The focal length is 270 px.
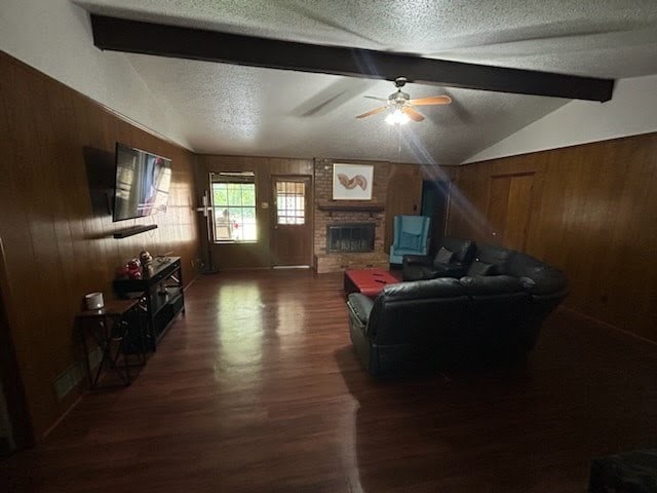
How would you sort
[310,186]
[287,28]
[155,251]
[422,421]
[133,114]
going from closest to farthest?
[422,421] → [287,28] → [133,114] → [155,251] → [310,186]

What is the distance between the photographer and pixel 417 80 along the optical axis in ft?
9.23

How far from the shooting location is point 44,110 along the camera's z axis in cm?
177

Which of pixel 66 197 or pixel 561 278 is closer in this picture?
pixel 66 197

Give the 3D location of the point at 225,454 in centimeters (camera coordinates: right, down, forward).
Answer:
(-62, 124, 164)

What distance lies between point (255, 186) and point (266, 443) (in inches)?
183

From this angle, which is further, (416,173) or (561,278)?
(416,173)

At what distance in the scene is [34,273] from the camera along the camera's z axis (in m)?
1.69

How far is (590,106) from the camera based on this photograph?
356cm

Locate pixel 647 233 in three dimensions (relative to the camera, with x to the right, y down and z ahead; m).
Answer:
(3.51, -0.14, 3.02)

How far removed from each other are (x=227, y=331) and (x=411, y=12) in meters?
3.34

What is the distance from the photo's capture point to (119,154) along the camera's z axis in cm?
221

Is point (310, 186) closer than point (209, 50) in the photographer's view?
No

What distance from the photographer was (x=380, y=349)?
7.02 feet

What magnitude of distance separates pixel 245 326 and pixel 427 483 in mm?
2325

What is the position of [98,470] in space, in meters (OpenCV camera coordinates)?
(-1.28, 1.25, 1.52)

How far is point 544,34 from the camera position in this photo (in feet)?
7.22

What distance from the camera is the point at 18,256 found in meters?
1.58

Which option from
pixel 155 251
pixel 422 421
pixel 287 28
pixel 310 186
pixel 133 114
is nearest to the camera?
pixel 422 421

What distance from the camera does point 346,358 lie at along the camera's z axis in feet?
8.56

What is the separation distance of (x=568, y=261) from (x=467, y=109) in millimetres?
2596

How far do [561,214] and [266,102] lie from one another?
4.43 m

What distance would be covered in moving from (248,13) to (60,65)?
4.51ft
